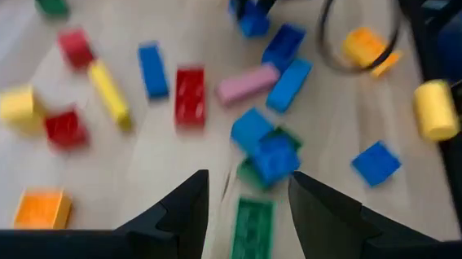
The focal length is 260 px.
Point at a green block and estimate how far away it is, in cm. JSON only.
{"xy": [254, 218], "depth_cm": 22.5}
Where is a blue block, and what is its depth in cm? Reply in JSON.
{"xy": [376, 164], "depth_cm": 25.6}
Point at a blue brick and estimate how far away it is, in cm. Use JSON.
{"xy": [151, 64], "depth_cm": 30.2}
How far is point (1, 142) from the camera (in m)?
0.260
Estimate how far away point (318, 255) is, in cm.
7.8
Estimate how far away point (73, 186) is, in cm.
24.6
